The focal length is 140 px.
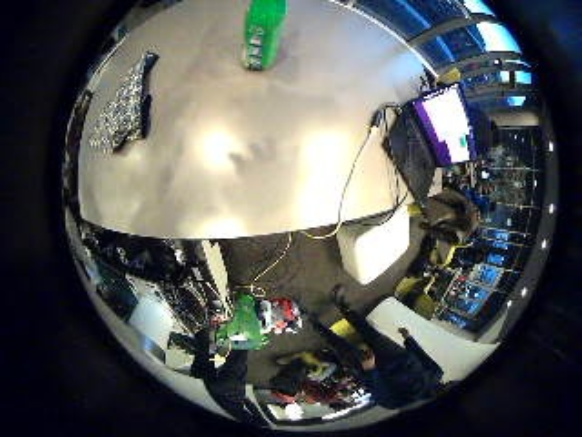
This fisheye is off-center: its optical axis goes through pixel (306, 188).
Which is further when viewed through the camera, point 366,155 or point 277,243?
point 277,243

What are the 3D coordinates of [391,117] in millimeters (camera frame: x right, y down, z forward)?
(280, -221, 400)

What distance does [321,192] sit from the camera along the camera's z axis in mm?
305

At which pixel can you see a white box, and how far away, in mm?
(373, 246), 869 mm

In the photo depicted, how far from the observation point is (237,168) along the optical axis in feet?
0.781

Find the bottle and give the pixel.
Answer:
(264, 31)

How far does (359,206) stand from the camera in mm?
348

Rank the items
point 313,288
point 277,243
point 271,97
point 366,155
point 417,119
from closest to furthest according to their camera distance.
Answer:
point 271,97
point 366,155
point 417,119
point 277,243
point 313,288

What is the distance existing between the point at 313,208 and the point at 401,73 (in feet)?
2.338

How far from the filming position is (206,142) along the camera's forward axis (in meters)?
0.213

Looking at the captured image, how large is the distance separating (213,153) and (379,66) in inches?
24.18

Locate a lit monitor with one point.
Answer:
(446, 122)

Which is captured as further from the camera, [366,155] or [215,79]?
[366,155]

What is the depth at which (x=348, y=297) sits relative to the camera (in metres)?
1.299

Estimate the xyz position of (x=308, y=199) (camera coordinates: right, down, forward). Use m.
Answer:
(-0.004, 0.037, 0.295)

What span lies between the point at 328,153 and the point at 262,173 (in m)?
0.151

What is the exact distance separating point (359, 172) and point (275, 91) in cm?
27.7

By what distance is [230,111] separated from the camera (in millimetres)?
226

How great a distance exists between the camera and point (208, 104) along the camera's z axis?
0.208 meters

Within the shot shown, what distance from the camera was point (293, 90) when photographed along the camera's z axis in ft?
0.890
